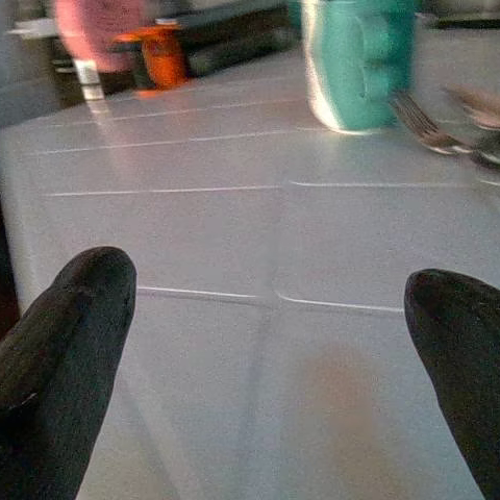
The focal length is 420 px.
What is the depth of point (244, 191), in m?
0.281
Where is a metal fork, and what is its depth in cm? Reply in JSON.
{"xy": [427, 130], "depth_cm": 29.2}
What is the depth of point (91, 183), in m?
0.351
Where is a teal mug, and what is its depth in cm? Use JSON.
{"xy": [357, 41], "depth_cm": 28.0}
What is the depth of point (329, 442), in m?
0.126
